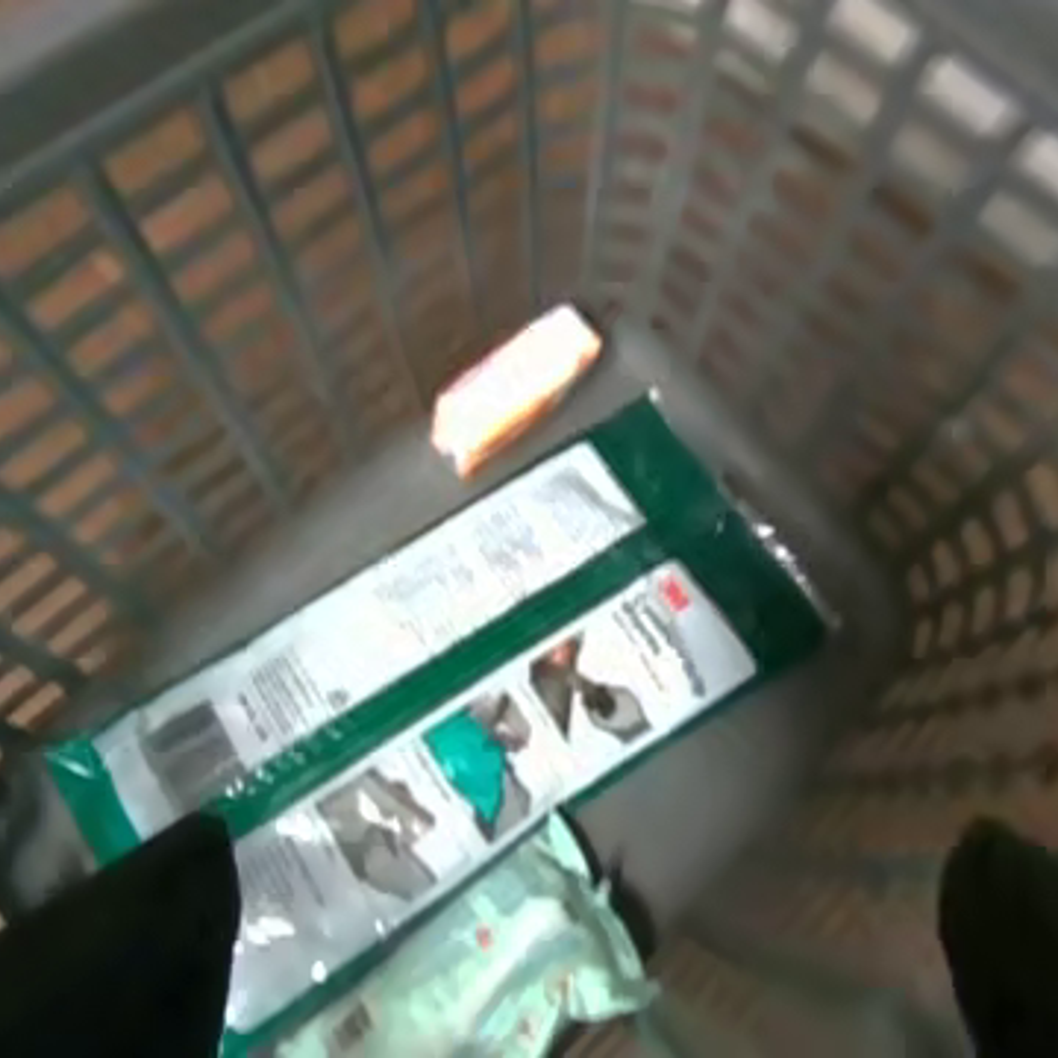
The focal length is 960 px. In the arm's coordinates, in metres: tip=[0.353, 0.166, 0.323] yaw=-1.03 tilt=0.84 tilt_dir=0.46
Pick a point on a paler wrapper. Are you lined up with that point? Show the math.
Paler wrapper: pixel (489, 956)
Spot straight below the gripper: (510, 899)
Gap right in the picture ≈ -0.007 m
Gap up in the picture ≈ -0.019 m
Picture right, in the arm's axes = (cos(yaw), sin(yaw)) = (cos(-1.03), sin(-1.03)) = (0.515, -0.857)
Picture up, in the arm's axes = (-sin(yaw), cos(yaw)) = (0.857, 0.515)
Move = gap right · picture right + gap up · picture up = -0.007 · (0.515, -0.857) + (-0.019) · (0.857, 0.515) = (-0.020, -0.004) m
Target = tip + move = (0.353, 0.166) + (-0.020, -0.004) = (0.333, 0.162) m
Distance to move = √((-0.020)² + (-0.004)²) = 0.02040 m
Lined up (within 0.02 m)? 0.02040 ≥ 0.02, so no
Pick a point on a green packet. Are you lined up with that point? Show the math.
Green packet: pixel (430, 692)
Spot straight below the gripper: (510, 899)
Gap right in the picture ≈ -0.035 m
Gap up in the picture ≈ 0.078 m
Picture right, in the arm's axes = (cos(yaw), sin(yaw)) = (cos(-1.03), sin(-1.03)) = (0.515, -0.857)
Picture up, in the arm's axes = (-sin(yaw), cos(yaw)) = (0.857, 0.515)
Move = gap right · picture right + gap up · picture up = -0.035 · (0.515, -0.857) + 0.078 · (0.857, 0.515) = (0.049, 0.070) m
Target = tip + move = (0.353, 0.166) + (0.049, 0.070) = (0.402, 0.236) m
Distance to move = √(0.049² + 0.070²) = 0.085 m
Lined up (within 0.02 m)? 0.085 ≥ 0.02, so no
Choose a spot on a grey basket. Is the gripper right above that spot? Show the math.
Grey basket: pixel (1047, 383)
Spot straight below the gripper: (510, 899)
Gap right in the picture ≈ 0.162 m
Gap up in the picture ≈ 0.153 m
Picture right, in the arm's axes = (cos(yaw), sin(yaw)) = (cos(-1.03), sin(-1.03)) = (0.515, -0.857)
Picture up, in the arm's axes = (-sin(yaw), cos(yaw)) = (0.857, 0.515)
Move = gap right · picture right + gap up · picture up = 0.162 · (0.515, -0.857) + 0.153 · (0.857, 0.515) = (0.215, -0.060) m
Target = tip + move = (0.353, 0.166) + (0.215, -0.060) = (0.568, 0.106) m
Distance to move = √(0.215² + (-0.060)²) = 0.223 m
Lined up (within 0.02 m)? 0.223 ≥ 0.02, so no
